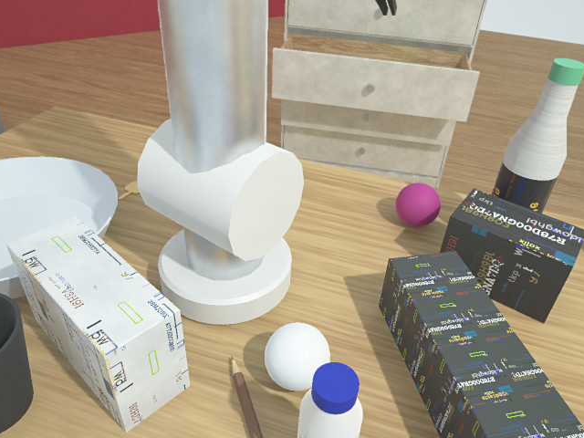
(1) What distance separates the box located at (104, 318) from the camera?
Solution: 35.8cm
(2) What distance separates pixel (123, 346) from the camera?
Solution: 34.2cm
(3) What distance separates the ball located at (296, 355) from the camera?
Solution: 39.3cm
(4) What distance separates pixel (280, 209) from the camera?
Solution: 45.4cm
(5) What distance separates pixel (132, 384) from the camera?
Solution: 36.8cm
